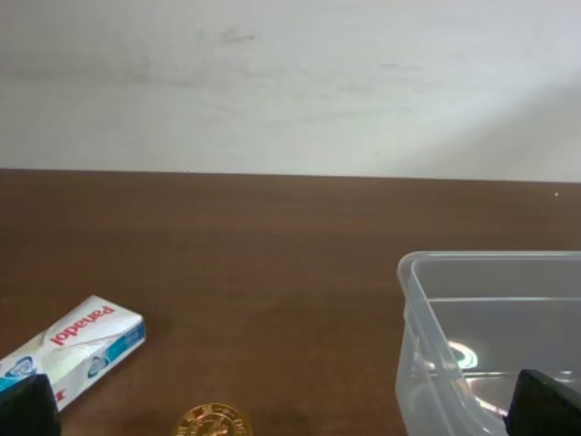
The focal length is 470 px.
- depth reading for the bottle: bottle not visible
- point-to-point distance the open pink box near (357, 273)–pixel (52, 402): open pink box not visible
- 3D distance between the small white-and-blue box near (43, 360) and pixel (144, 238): 20.9cm
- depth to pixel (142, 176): 62.6cm
